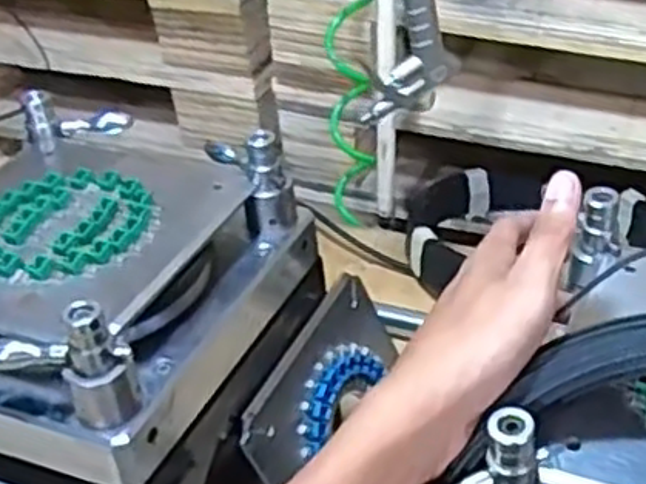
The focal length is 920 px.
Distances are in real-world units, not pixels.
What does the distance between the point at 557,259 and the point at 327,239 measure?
57.4cm

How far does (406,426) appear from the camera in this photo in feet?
1.180

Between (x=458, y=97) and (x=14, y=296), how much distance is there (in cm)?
60.0

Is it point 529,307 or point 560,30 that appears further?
point 560,30

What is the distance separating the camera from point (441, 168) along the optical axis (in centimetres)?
113.8

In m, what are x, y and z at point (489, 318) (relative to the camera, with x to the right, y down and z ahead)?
(0.072, 0.033, 0.393)

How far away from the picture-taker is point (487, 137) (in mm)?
1000

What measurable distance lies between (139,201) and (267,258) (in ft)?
0.281

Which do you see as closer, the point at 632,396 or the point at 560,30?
the point at 632,396

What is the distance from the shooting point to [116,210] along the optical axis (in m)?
0.582

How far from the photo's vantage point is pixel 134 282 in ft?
1.739

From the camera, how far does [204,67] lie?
3.791 ft

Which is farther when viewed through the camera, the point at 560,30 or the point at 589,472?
the point at 560,30

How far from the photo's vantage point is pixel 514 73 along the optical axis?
3.749ft

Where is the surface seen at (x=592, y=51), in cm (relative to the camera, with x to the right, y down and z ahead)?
(27.0, -19.1, 88.5)

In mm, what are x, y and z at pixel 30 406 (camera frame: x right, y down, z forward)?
(-153, 86, 523)

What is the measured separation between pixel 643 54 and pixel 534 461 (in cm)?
60.6

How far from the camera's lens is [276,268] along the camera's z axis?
1.977 feet

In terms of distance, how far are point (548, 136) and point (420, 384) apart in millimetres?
659

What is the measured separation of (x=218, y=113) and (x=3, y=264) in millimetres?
654

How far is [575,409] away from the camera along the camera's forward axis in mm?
437
